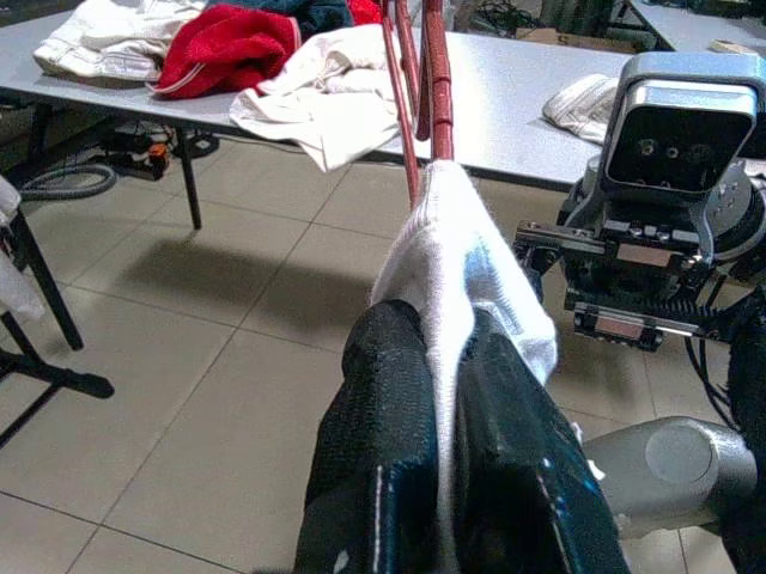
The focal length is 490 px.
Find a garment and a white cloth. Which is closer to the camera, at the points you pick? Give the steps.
Garment: pixel (581, 108), depth ≈ 74.4 cm
White cloth: pixel (450, 263), depth ≈ 7.8 cm
Comparison: 7.8 < 74.4
Closer to the camera: white cloth
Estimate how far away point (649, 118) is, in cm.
17.3
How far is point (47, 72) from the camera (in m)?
0.770
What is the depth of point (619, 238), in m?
0.187
